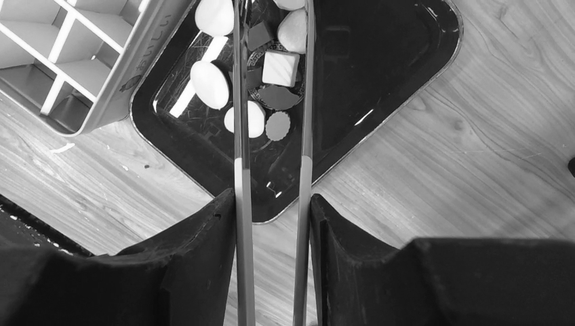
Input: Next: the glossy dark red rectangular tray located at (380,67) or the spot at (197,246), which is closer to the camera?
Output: The spot at (197,246)
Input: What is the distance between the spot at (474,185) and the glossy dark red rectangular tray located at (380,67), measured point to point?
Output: Around 0.135 meters
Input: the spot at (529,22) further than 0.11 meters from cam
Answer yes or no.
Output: Yes
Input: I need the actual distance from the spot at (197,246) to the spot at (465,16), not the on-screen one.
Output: Around 0.239 meters
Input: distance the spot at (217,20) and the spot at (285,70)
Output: Around 0.062 meters
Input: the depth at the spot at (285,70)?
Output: Around 0.224 meters
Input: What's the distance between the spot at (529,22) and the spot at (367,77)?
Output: Around 0.115 meters
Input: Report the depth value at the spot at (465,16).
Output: Around 0.209 meters
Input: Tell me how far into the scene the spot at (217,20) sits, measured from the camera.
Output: Around 0.215 meters
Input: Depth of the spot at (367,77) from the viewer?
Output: Around 0.232 meters
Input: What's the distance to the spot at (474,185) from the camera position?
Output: Around 0.254 meters
